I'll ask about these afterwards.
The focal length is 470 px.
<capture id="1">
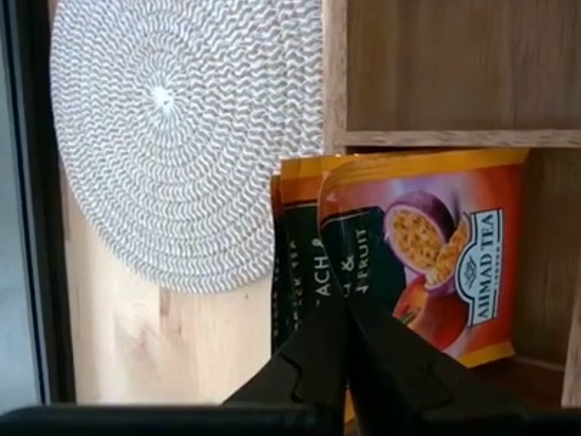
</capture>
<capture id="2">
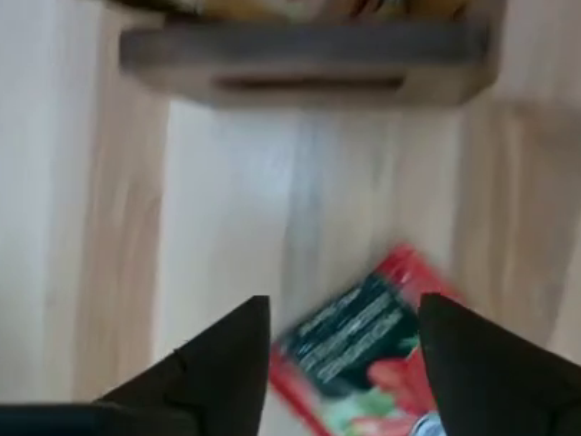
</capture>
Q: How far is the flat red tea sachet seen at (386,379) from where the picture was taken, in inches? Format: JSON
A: {"estimate_in": 5.7}
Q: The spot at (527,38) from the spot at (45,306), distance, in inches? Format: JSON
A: {"estimate_in": 7.3}
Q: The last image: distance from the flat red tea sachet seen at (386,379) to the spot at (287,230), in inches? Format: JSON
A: {"estimate_in": 2.2}
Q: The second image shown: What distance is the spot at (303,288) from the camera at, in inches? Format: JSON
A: {"estimate_in": 6.0}
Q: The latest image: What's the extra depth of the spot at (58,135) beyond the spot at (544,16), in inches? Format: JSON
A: {"estimate_in": 1.4}
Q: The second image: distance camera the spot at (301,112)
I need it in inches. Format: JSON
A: {"estimate_in": 5.8}
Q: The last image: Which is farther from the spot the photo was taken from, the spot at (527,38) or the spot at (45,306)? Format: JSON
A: {"estimate": "spot at (45,306)"}
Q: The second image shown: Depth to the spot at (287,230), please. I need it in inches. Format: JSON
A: {"estimate_in": 6.0}
